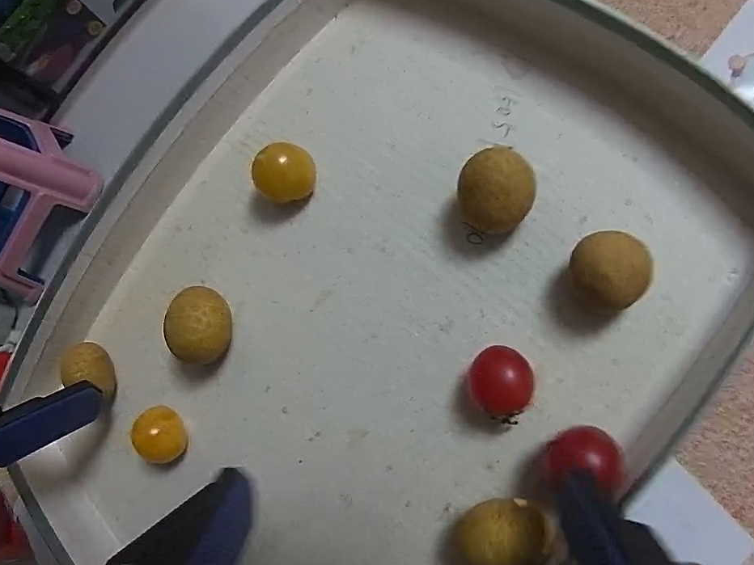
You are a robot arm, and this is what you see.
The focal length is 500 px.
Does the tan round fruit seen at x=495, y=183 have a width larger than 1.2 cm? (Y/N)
Y
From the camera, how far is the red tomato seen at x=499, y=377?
14.0 cm
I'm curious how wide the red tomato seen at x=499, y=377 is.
2.1 cm
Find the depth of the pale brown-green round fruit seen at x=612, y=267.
12.9 cm
